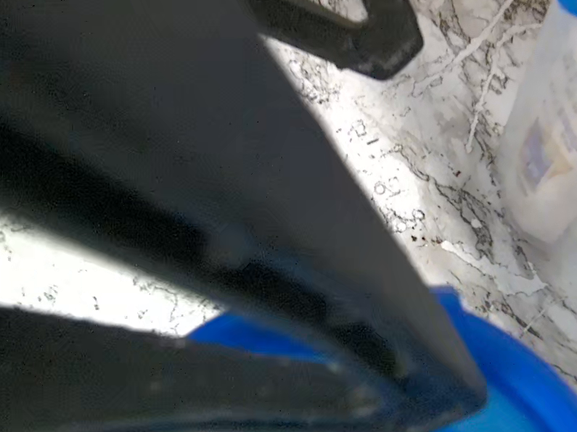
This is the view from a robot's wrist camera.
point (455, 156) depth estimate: 0.236 meters
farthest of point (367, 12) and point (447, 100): point (447, 100)
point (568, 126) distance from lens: 0.141 meters
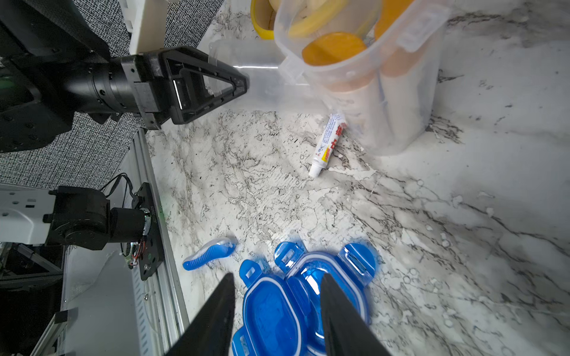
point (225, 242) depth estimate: 0.277 meters
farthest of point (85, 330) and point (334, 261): point (85, 330)
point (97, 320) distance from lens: 0.468 meters
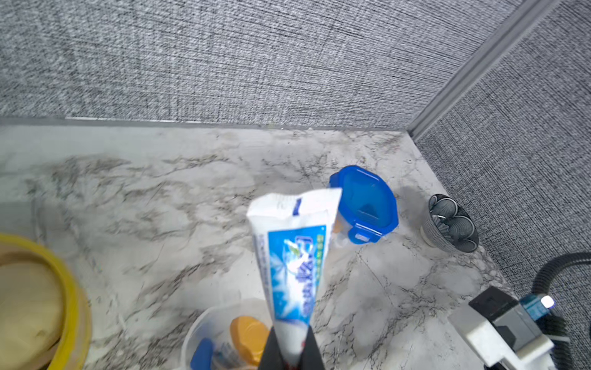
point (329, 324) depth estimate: 0.344 meters
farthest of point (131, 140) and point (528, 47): point (528, 47)
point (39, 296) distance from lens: 0.191 meters
